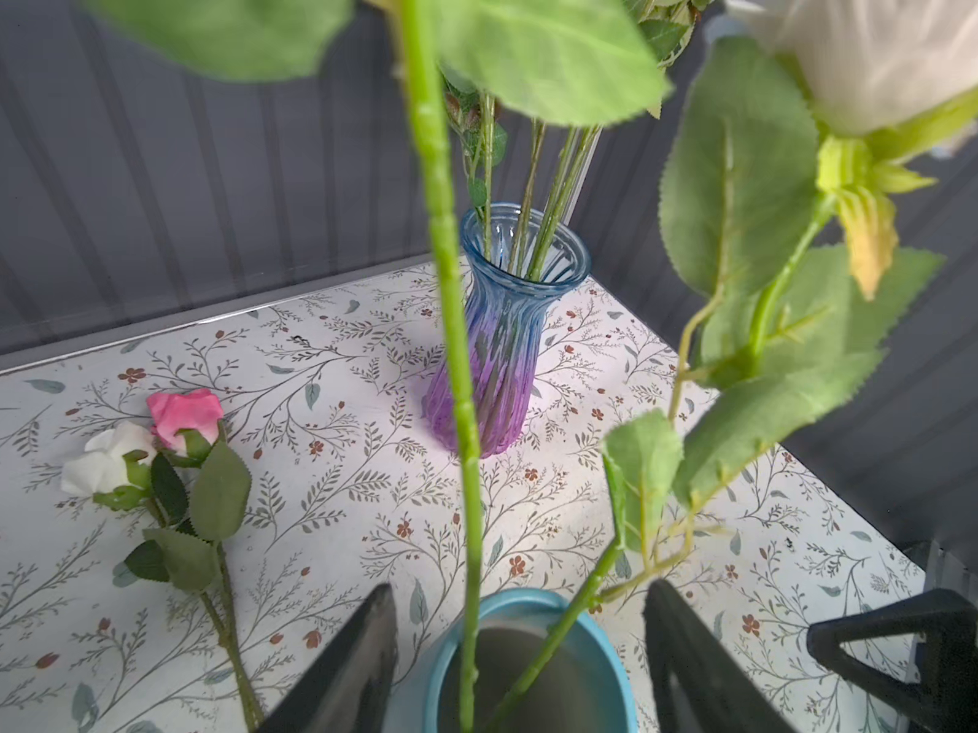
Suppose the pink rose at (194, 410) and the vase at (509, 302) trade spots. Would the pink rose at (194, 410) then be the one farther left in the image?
no
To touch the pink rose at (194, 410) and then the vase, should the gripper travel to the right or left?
right
